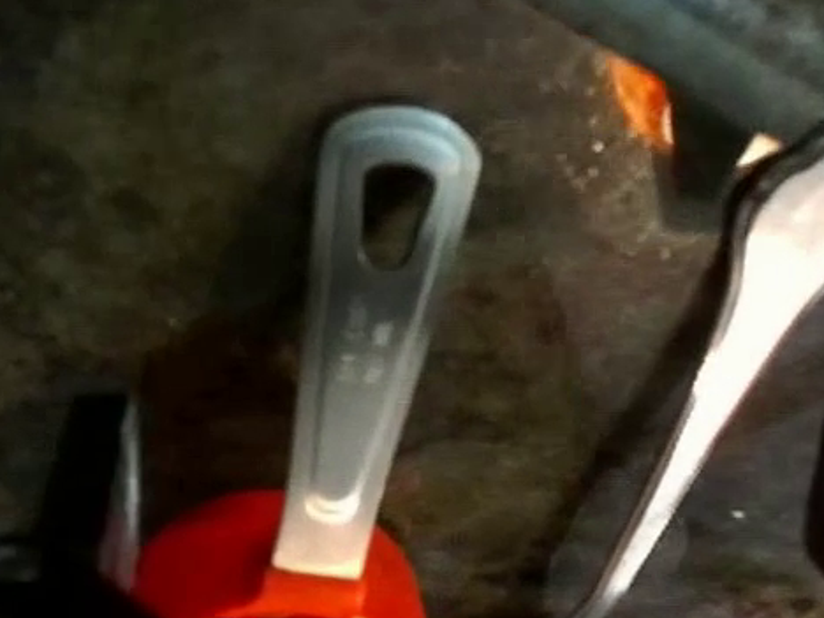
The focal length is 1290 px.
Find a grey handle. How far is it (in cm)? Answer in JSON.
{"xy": [367, 330], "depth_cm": 16.8}
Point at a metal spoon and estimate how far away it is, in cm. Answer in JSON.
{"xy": [805, 220], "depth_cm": 17.0}
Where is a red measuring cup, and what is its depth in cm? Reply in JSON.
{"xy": [280, 567], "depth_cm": 18.3}
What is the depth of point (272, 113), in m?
0.165
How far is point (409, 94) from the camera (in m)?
0.162
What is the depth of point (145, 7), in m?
0.156
